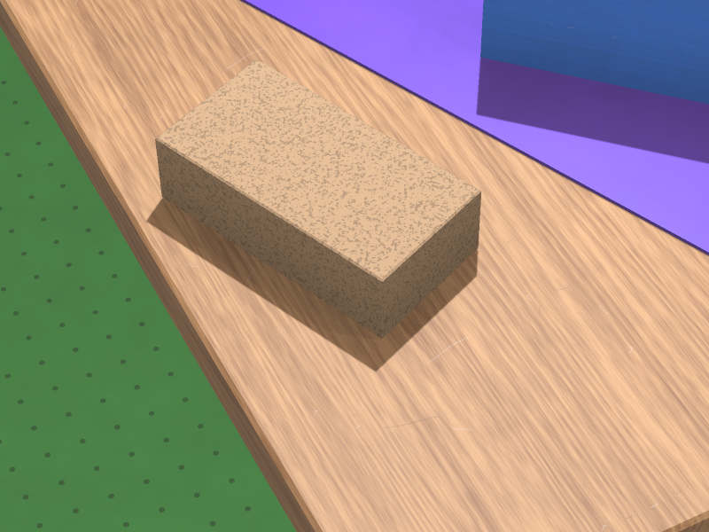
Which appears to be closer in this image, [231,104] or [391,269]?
[391,269]

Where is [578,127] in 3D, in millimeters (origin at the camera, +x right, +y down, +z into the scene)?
(100, -62, 901)

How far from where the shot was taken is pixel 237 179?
0.83 m

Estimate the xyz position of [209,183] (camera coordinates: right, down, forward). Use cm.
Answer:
(-6.1, -3.5, 84.1)

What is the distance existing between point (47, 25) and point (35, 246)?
94.7cm

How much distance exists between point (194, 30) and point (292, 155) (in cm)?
13.4

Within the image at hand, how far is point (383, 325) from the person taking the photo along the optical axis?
817 mm

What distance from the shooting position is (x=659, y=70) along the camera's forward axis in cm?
90.4

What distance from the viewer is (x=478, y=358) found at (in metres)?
0.82

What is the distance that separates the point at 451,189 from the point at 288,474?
0.14m

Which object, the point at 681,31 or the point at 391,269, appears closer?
the point at 391,269

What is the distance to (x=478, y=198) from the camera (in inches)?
32.62

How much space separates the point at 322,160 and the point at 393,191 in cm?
3.5

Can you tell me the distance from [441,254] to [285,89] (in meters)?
0.10

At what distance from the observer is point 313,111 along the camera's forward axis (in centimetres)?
85.8

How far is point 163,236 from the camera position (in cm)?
86.2

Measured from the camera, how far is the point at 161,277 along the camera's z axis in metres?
0.85

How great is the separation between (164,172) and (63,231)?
1.05 m

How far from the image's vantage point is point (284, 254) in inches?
32.84

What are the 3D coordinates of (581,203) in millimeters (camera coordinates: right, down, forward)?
(99, -27, 873)
